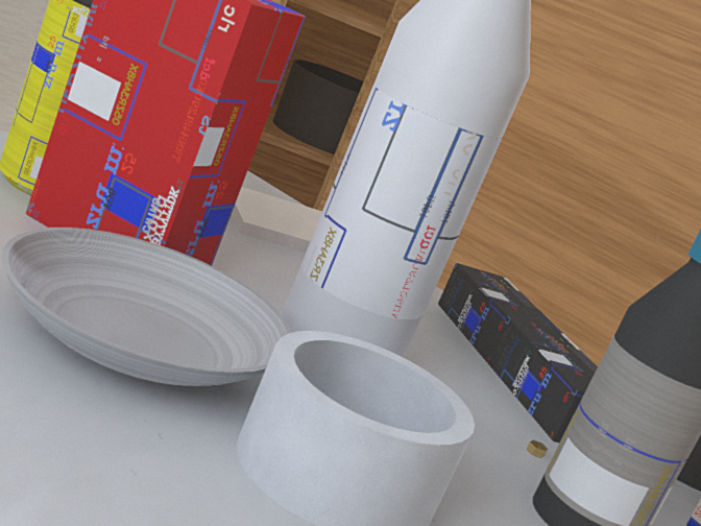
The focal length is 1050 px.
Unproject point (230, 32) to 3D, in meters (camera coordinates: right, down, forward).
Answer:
(-0.063, -0.120, 0.550)

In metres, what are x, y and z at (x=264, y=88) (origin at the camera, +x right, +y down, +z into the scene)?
(-0.049, -0.099, 0.596)

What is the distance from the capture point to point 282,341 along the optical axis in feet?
1.506

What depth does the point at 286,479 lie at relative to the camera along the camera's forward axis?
1.397 feet

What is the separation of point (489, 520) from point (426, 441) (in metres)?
0.089

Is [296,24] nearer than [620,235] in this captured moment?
Yes

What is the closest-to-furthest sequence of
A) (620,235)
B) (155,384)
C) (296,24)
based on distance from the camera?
(155,384) → (296,24) → (620,235)

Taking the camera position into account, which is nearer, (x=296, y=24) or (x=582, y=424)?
(x=582, y=424)

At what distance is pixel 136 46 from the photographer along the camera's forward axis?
1.887 feet

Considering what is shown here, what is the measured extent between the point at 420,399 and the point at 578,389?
151 mm

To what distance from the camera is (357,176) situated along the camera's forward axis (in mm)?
562

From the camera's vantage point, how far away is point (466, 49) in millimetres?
530

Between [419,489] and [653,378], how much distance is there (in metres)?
0.124

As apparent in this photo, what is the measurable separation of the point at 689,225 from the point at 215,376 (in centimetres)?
72.4

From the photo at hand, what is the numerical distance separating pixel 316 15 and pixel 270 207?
1.267m

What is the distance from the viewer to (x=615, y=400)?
1.591ft

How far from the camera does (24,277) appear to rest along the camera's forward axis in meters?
0.498

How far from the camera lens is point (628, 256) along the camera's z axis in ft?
3.587

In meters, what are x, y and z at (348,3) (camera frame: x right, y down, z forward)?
(-0.003, -0.494, 2.000)

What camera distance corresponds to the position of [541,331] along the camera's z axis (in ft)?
2.244

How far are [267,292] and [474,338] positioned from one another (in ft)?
0.499

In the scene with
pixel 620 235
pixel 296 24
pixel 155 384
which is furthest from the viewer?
pixel 620 235
